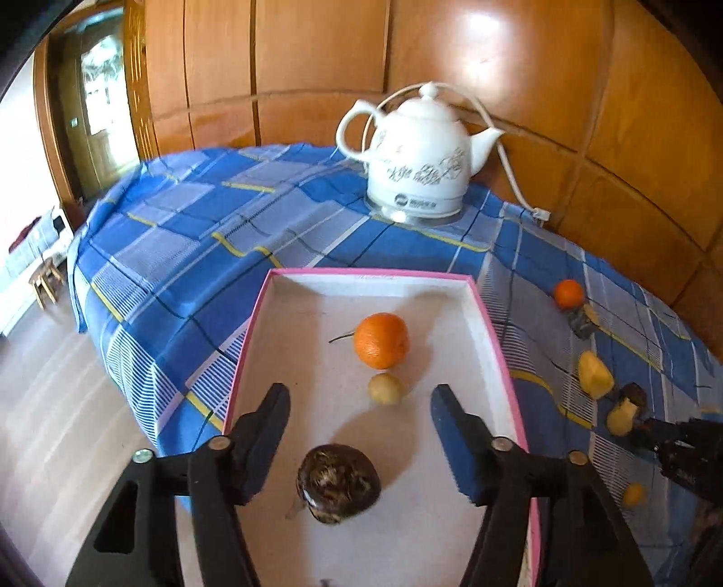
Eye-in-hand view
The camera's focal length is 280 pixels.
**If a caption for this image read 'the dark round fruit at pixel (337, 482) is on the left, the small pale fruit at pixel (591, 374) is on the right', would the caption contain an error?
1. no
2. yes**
1

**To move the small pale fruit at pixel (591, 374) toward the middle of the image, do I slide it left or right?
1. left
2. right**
1

